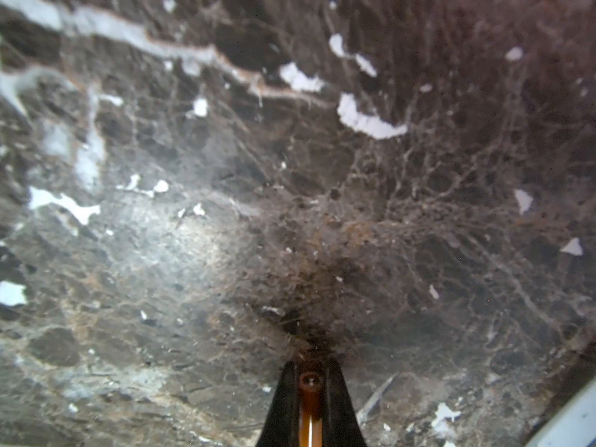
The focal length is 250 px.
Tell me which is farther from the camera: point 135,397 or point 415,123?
point 135,397

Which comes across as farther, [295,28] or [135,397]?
[135,397]

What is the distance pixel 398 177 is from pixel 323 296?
45mm

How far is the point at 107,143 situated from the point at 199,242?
0.117 feet

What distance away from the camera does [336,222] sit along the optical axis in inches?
3.19

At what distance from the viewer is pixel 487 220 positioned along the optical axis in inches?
3.20

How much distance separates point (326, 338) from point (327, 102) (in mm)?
75

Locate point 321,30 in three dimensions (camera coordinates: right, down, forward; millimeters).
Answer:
(6, -47, 67)

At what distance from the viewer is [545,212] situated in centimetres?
8.1

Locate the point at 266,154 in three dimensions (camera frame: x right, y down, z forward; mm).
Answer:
(-9, -19, 75)

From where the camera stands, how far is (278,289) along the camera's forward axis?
87 millimetres

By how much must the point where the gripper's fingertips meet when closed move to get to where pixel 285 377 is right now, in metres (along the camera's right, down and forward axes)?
(-0.007, -0.007, -0.014)

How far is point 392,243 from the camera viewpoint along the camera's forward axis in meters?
0.083

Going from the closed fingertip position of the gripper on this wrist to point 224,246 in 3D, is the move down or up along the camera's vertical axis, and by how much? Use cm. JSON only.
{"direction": "up", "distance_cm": 4.6}

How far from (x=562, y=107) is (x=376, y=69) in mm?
58

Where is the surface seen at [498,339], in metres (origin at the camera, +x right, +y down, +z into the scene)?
(0.080, 0.043, 0.094)

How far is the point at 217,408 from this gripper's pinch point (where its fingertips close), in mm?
40

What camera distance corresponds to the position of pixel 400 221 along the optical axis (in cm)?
8.1

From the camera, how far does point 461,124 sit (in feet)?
0.241

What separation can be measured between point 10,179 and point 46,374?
67 millimetres

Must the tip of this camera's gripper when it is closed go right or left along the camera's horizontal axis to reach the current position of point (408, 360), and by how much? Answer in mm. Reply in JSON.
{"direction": "right", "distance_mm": 41}

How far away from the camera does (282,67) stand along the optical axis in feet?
0.227

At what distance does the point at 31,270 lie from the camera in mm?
84

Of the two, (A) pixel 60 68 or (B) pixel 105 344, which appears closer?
(A) pixel 60 68

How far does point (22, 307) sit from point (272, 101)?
105 millimetres
